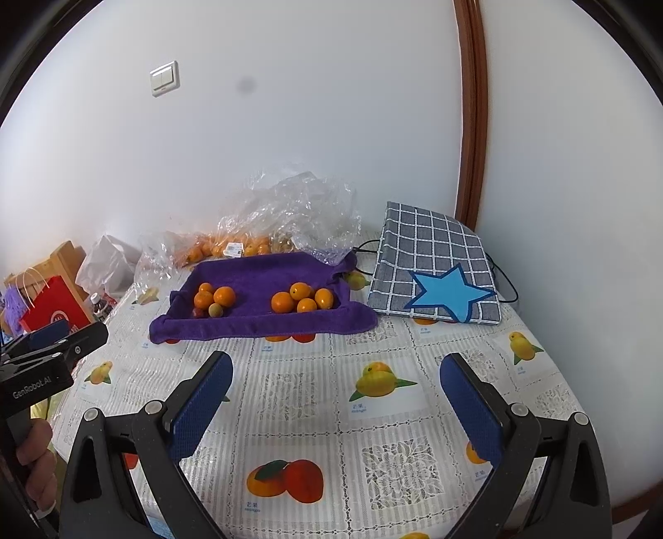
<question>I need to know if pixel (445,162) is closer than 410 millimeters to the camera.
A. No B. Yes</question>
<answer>A</answer>
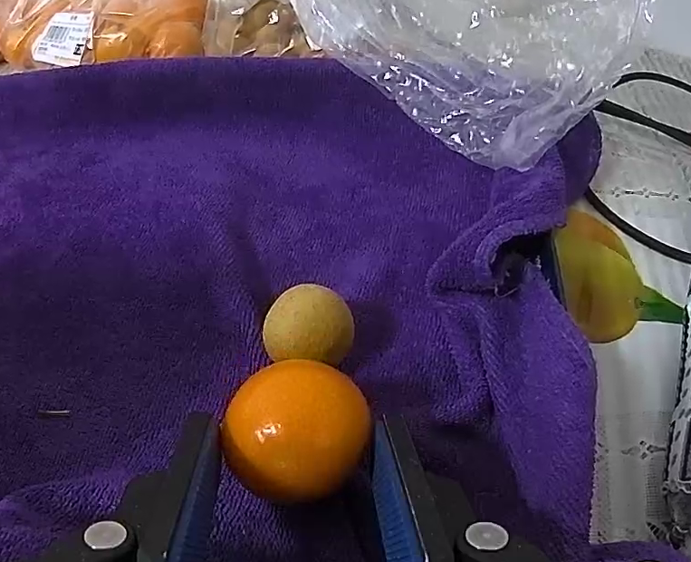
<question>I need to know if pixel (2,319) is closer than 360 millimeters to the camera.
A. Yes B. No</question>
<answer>A</answer>
